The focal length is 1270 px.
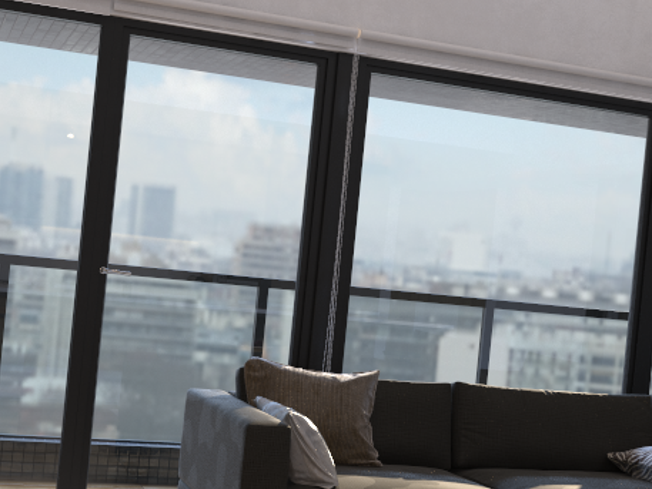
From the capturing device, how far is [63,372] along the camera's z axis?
521cm

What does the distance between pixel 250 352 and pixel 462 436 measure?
3.29 feet

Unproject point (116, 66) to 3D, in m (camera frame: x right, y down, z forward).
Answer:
(-0.86, -0.73, 5.25)

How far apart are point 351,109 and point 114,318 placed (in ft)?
4.41

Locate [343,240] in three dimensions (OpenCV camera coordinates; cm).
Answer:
(8, -2, 555)

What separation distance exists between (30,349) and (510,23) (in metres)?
2.54

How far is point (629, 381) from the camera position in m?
6.02

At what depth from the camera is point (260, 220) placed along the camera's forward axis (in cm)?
548

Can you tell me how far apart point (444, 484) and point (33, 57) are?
2.36m

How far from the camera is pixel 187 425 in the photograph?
4.96 meters

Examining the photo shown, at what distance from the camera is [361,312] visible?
5618mm

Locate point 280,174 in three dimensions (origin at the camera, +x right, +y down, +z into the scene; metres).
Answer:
(-0.20, -0.30, 5.50)

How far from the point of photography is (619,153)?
19.7 feet

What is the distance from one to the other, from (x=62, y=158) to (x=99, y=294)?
0.57m

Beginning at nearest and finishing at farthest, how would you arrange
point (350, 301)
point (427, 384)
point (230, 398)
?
point (230, 398)
point (427, 384)
point (350, 301)

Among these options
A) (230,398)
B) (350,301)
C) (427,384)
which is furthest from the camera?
(350,301)

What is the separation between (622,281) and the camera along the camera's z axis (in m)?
6.02

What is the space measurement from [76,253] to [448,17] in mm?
1926

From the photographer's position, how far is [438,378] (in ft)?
18.8

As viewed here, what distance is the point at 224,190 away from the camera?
5.43 metres

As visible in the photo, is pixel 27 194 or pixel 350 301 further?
pixel 350 301

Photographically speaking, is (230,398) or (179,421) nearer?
(230,398)

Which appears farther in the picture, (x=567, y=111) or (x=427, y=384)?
(x=567, y=111)
